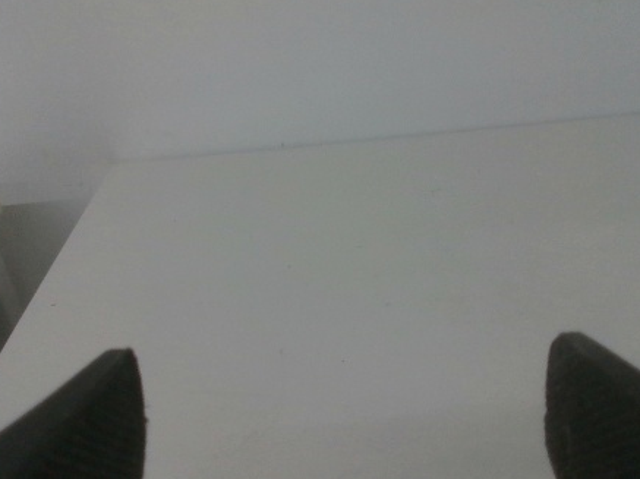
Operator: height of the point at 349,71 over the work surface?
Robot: 7.1 cm
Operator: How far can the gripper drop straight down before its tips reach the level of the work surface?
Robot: 16.3 cm
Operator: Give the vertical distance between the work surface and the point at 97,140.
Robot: 2.8 cm
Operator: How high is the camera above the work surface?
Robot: 24.8 cm
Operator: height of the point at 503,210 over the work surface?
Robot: 0.0 cm
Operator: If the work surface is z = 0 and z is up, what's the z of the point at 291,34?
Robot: 11.0 cm
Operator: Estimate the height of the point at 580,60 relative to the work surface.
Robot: 5.9 cm
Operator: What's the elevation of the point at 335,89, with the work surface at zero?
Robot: 5.6 cm
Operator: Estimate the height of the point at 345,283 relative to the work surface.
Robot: 0.0 cm
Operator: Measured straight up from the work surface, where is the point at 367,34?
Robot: 10.3 cm
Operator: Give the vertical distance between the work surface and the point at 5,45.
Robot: 12.5 cm
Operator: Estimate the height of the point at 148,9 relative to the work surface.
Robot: 14.4 cm
